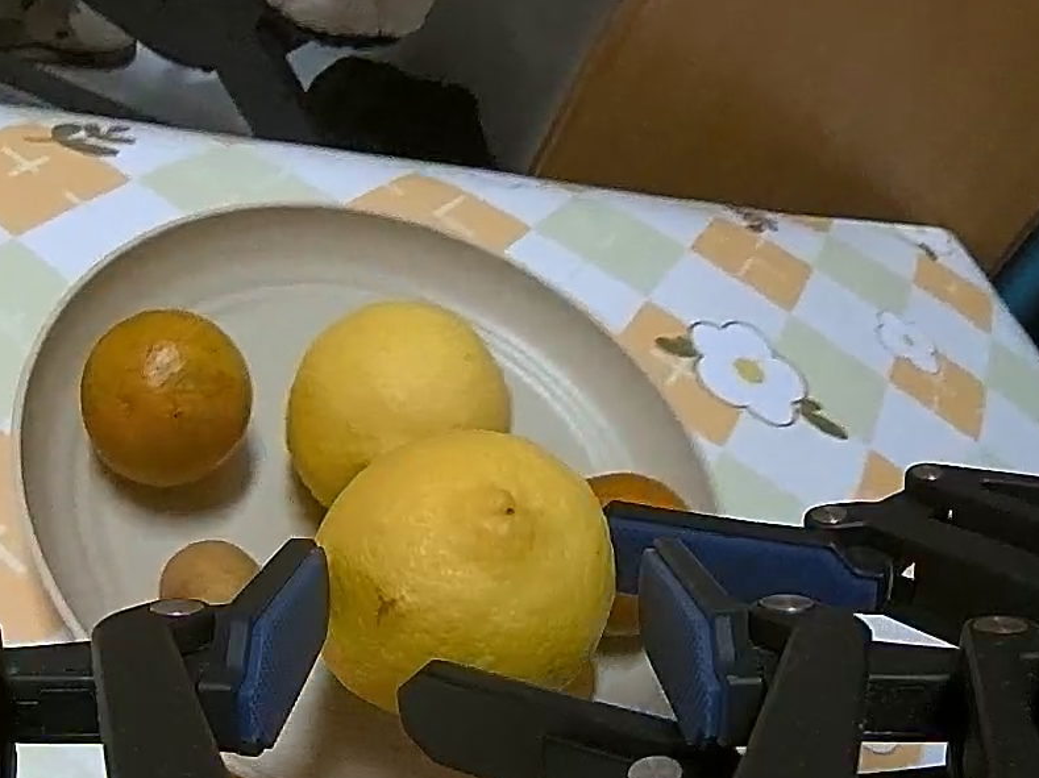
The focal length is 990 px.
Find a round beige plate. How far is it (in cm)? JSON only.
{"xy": [266, 274], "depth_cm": 29.8}
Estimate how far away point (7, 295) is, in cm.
27.2
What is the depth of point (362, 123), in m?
1.145
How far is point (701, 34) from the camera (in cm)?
56.3
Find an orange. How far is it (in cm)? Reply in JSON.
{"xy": [163, 381], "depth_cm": 22.3}
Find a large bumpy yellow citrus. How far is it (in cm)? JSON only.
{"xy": [390, 374], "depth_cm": 22.9}
